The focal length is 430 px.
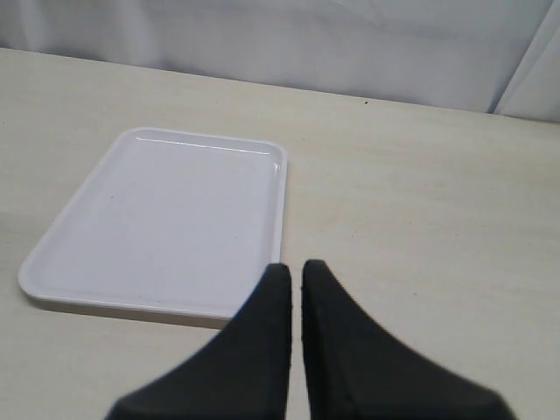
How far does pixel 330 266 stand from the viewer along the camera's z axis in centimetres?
36.8

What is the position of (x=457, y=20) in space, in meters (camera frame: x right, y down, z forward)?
(0.229, -0.223, 0.561)

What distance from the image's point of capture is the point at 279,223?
397mm

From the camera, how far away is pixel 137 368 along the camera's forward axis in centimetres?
28.4

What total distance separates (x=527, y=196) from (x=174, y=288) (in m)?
0.393

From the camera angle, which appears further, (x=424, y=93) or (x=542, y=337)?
(x=424, y=93)

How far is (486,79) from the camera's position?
1.993 feet

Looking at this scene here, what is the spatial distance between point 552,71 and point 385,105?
8.60 inches

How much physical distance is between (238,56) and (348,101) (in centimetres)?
17.9

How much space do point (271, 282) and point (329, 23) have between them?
55.5cm

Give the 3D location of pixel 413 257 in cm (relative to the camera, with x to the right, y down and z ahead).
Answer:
(12.0, 5.7, 38.6)

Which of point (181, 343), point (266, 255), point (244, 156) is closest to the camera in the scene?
point (181, 343)

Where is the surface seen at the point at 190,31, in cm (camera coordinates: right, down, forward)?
(-12.9, -23.6, 63.1)

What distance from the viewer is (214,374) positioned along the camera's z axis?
0.207 feet

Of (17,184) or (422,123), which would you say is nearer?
(17,184)

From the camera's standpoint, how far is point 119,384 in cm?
27.5

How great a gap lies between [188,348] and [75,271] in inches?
4.51

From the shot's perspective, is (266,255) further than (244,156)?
No

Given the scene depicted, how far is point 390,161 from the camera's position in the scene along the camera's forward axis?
0.520 meters

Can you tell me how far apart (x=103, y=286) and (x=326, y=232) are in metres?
0.195

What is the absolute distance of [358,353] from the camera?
0.070 metres

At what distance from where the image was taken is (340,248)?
387 mm

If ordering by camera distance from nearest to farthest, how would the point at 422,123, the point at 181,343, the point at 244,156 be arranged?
the point at 181,343 < the point at 244,156 < the point at 422,123
